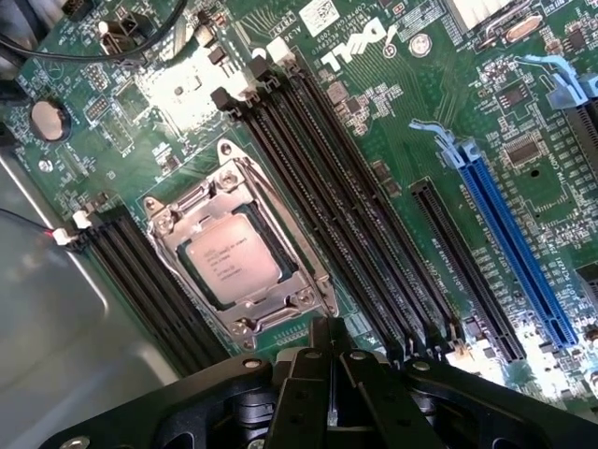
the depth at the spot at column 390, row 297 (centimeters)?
About 17.2 cm from the camera.

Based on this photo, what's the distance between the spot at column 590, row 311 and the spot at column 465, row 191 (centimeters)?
7.4 cm

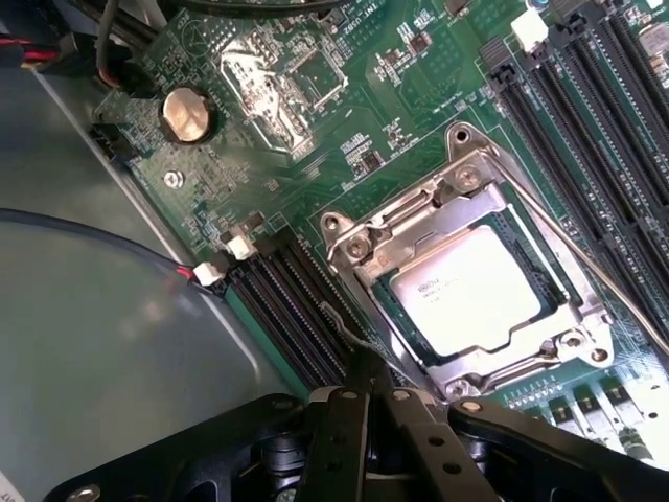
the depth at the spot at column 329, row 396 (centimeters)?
About 11.1 cm from the camera.

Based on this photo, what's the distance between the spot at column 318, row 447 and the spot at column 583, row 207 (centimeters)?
11.3 cm

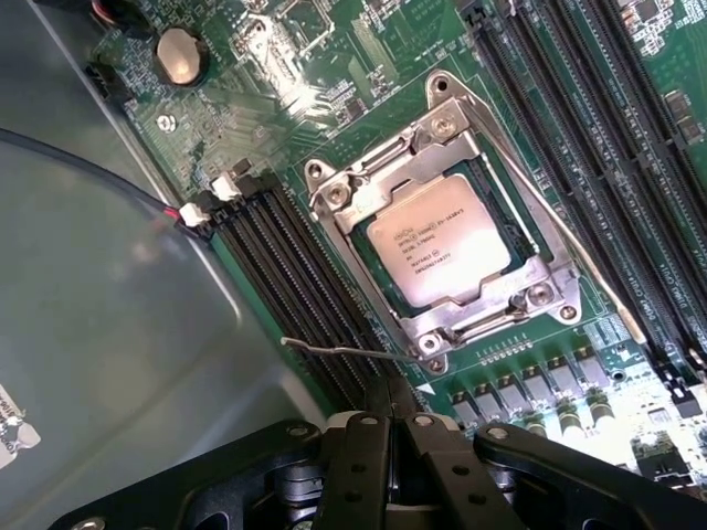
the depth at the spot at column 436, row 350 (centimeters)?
About 17.6 cm from the camera.

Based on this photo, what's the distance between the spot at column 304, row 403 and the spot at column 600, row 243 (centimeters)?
14.5 cm

